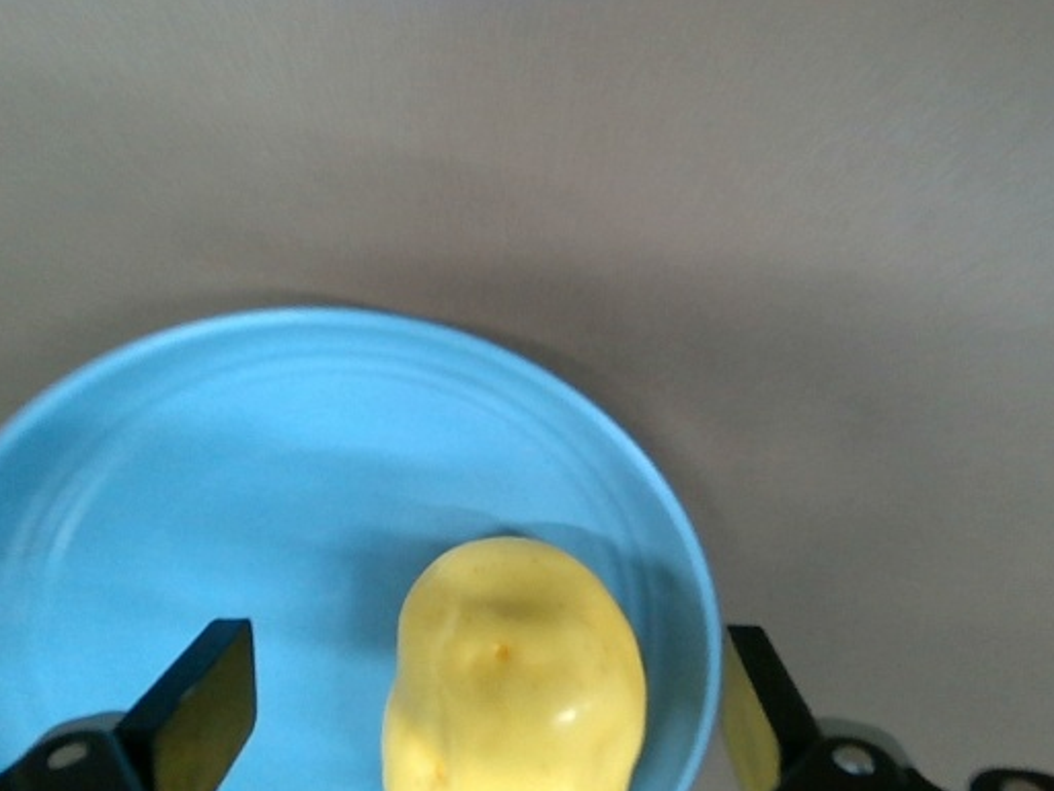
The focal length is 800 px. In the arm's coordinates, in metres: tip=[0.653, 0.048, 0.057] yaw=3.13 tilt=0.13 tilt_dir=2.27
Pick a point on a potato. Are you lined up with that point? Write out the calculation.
Potato: pixel (512, 689)
Going straight down, the gripper lands at: (493, 606)
Offset right in the image ≈ 0.003 m
Offset up in the image ≈ -0.013 m
Image right, in the arm's axes = (cos(yaw), sin(yaw)) = (cos(3.13), sin(3.13)) = (-1.000, 0.012)
Image up, in the arm's axes = (-sin(yaw), cos(yaw)) = (-0.012, -1.000)
Move = offset right · image right + offset up · image up = 0.003 · (-1.000, 0.012) + (-0.013) · (-0.012, -1.000) = (-0.003, 0.013) m
Target = tip + move = (0.653, 0.048) + (-0.003, 0.013) = (0.650, 0.061) m
Length of the move = √((-0.003)² + 0.013²) = 0.013 m
Lined up (within 0.02 m)? 0.013 < 0.02, so yes
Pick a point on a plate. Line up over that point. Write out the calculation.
Plate: pixel (196, 496)
Going straight down, the gripper lands at: (493, 606)
Offset right in the image ≈ -0.073 m
Offset up in the image ≈ 0.016 m
Image right, in the arm's axes = (cos(yaw), sin(yaw)) = (cos(3.13), sin(3.13)) = (-1.000, 0.012)
Image up, in the arm's axes = (-sin(yaw), cos(yaw)) = (-0.012, -1.000)
Move = offset right · image right + offset up · image up = -0.073 · (-1.000, 0.012) + 0.016 · (-0.012, -1.000) = (0.073, -0.017) m
Target = tip + move = (0.653, 0.048) + (0.073, -0.017) = (0.726, 0.031) m
Length of the move = √(0.073² + (-0.017)²) = 0.075 m
Already lined up (within 0.02 m)? 0.075 ≥ 0.02, so no
